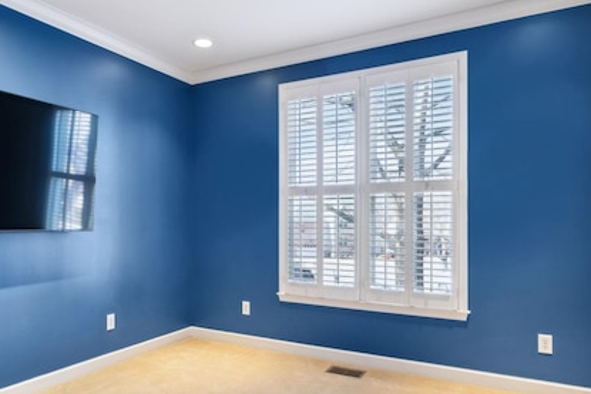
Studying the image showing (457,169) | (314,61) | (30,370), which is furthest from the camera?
(314,61)

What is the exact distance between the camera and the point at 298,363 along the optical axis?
3.52 metres

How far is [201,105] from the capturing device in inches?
172

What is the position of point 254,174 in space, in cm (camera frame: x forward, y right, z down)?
(406, -40, -21)

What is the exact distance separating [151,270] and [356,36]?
2669mm

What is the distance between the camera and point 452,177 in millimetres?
3314

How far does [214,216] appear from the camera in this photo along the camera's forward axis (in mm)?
4226

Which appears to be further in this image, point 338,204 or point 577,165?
point 338,204

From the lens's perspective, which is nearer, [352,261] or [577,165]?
[577,165]

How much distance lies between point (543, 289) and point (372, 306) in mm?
1147

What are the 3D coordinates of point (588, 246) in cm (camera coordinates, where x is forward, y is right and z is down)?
(298, 184, 33)

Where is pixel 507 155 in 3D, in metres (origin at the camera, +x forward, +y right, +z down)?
(3.19, 1.44, -0.27)

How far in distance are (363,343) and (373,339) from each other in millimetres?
93

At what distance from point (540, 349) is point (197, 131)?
3.41 meters

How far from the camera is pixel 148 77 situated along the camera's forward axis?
3.84 metres

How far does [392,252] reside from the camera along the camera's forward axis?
3.44 metres

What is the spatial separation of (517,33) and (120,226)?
3275mm

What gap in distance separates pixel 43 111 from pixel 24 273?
1090 millimetres

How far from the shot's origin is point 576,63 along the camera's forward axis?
308cm

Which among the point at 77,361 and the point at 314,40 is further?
the point at 314,40

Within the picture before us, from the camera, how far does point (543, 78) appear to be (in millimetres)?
3147

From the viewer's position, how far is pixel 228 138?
4.21m

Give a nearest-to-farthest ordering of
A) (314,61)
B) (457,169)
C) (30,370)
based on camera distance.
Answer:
1. (30,370)
2. (457,169)
3. (314,61)
